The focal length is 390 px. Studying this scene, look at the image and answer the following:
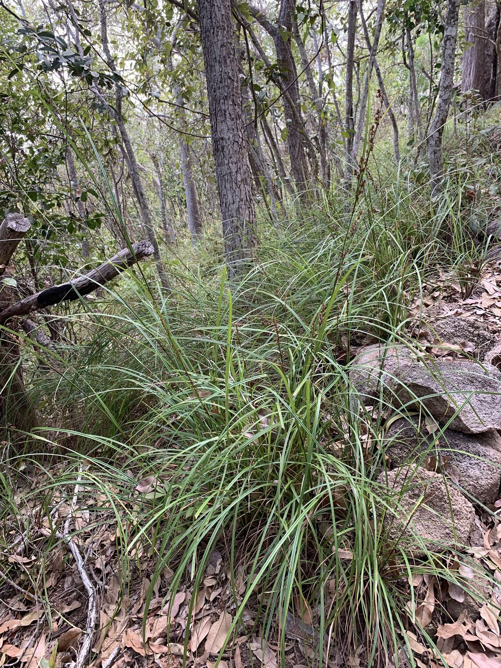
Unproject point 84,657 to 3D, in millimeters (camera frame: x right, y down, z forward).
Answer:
(-572, 1119, 1335)

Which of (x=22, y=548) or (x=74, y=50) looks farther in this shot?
(x=74, y=50)

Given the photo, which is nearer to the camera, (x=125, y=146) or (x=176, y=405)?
(x=176, y=405)

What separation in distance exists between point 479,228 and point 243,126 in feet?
6.50

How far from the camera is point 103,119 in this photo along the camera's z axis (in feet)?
12.2

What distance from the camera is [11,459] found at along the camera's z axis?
1772 mm

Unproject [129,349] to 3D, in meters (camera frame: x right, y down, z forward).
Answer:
(-0.68, 0.09, 2.16)

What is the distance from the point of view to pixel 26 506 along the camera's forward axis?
187cm

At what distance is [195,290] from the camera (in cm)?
273

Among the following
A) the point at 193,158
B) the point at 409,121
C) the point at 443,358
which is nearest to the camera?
the point at 443,358

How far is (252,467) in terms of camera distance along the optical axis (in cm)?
135

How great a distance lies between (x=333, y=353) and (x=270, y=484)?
89 cm

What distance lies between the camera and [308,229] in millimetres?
3176

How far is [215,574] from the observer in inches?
58.0

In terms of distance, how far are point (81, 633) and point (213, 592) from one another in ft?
1.69

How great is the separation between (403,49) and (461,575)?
653cm

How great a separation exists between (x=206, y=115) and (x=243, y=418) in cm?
377

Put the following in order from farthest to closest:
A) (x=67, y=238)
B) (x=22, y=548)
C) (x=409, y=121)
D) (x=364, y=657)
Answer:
(x=409, y=121), (x=67, y=238), (x=22, y=548), (x=364, y=657)

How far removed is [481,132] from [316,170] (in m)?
1.55

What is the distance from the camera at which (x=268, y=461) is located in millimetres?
1460

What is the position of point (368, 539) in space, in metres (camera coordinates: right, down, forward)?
(0.38, 0.67, 1.26)

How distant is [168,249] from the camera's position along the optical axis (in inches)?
154
